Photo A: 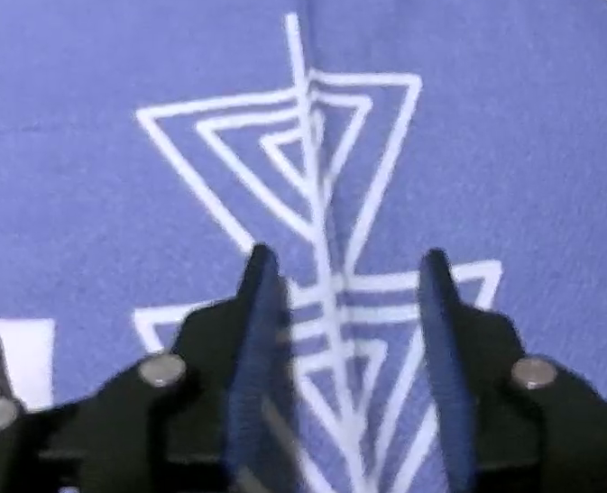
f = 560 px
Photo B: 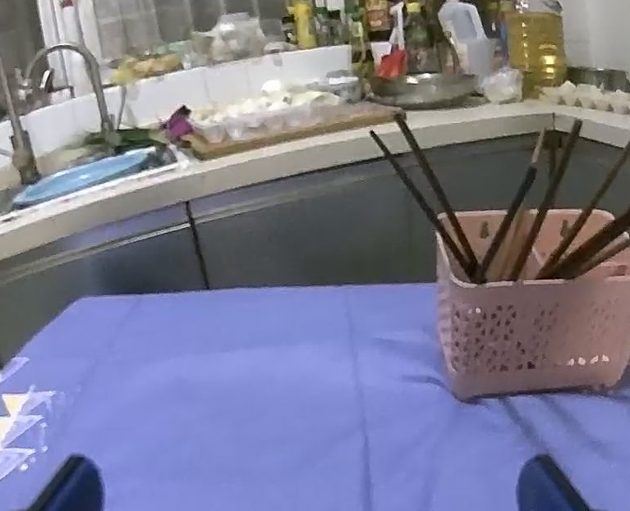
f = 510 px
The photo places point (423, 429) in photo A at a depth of 11.7 cm.
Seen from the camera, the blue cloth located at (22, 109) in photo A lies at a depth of 16.0 cm.
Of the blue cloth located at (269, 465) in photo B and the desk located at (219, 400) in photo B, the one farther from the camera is the desk.
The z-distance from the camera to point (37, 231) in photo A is 14.1 cm.
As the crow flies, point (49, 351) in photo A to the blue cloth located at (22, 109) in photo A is 8.2 cm.
